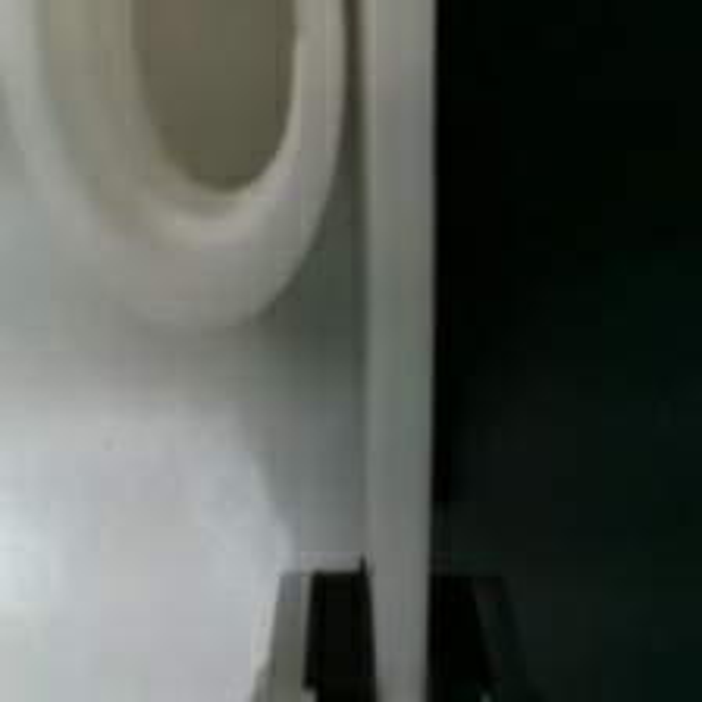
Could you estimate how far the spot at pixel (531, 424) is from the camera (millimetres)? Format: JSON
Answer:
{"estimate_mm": 124}
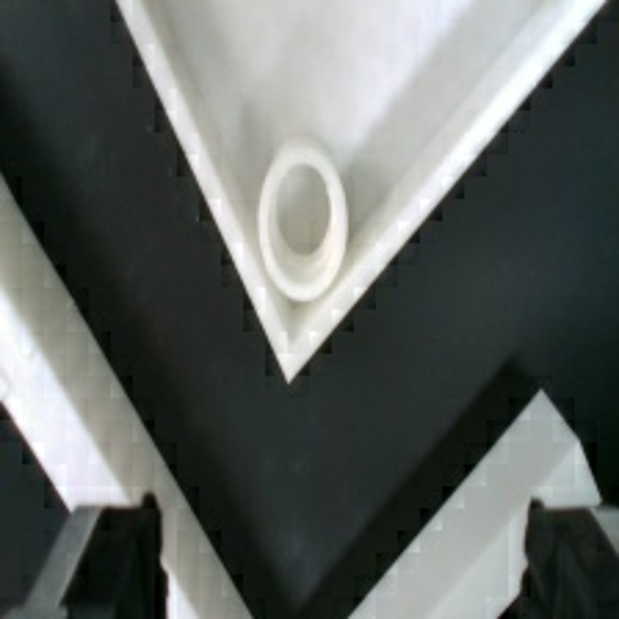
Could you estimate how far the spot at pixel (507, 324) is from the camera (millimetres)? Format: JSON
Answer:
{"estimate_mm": 199}
